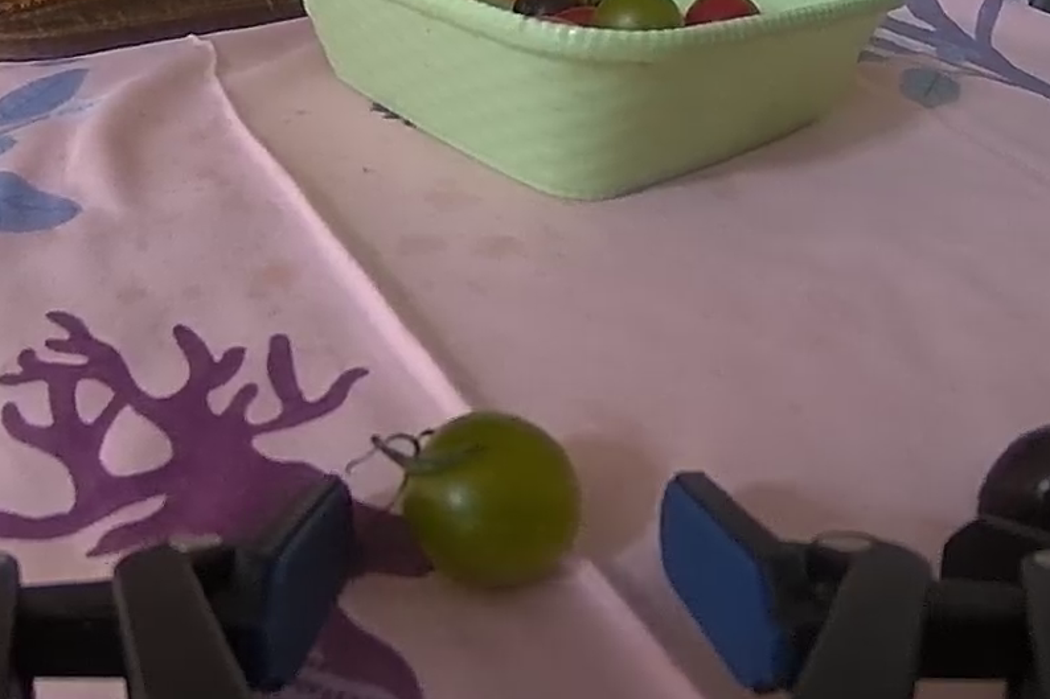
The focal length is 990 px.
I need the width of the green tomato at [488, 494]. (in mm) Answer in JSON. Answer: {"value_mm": 25}
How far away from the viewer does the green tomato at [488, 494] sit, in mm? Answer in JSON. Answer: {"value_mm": 139}
